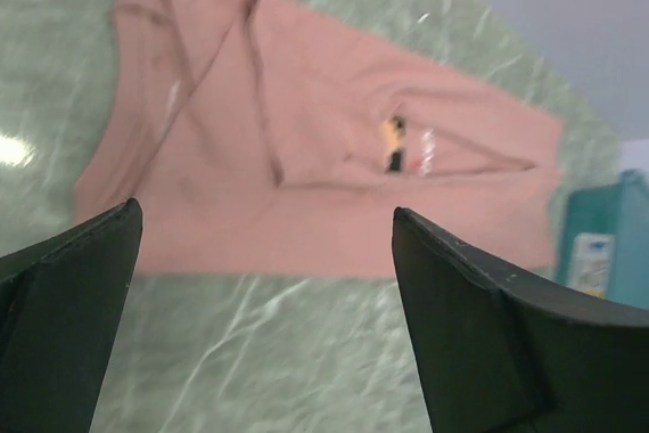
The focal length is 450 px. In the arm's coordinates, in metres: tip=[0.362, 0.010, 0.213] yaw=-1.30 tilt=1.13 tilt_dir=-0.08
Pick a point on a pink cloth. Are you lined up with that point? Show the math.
Pink cloth: at (245, 141)
Where the gripper would land if lowered straight down: (109, 217)
Offset right in the image ~ 0.099 m
Offset up in the image ~ 0.062 m
Image right, in the arm's axes = (cos(yaw), sin(yaw)) = (cos(-1.30), sin(-1.30)) = (0.267, -0.964)
Image up, in the arm's axes = (-sin(yaw), cos(yaw)) = (0.964, 0.267)
Move = offset right * image right + offset up * image up = 0.099 * (0.267, -0.964) + 0.062 * (0.964, 0.267) = (0.086, -0.079) m
New position = tip + move = (0.362, 0.010) + (0.086, -0.079) = (0.448, -0.069) m
Length of the move = sqrt(0.086**2 + (-0.079)**2) = 0.117 m
Lined up (within 0.02 m)? 0.117 >= 0.02, so no
